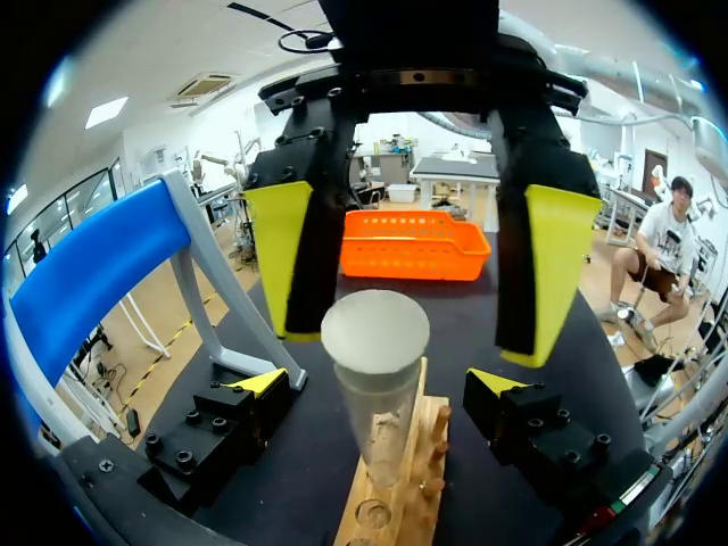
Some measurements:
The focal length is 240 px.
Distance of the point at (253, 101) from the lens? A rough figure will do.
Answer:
about 13 feet
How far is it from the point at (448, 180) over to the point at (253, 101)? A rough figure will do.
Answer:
about 18 feet
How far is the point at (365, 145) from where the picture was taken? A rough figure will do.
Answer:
about 15 feet
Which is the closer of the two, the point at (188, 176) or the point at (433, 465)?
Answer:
the point at (433, 465)
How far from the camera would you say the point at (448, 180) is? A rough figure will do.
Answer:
about 5 feet
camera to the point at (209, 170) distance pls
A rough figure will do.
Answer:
about 12 feet
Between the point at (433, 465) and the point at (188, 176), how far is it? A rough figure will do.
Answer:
about 17 feet
